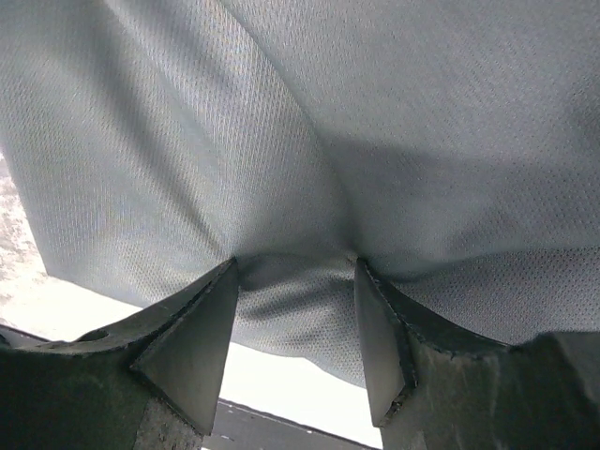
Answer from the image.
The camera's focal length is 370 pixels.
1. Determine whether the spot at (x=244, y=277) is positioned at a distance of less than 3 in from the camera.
nope
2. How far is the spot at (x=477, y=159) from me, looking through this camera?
10.4 cm
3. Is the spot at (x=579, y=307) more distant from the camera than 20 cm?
nope
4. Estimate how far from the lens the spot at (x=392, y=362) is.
7.9 cm
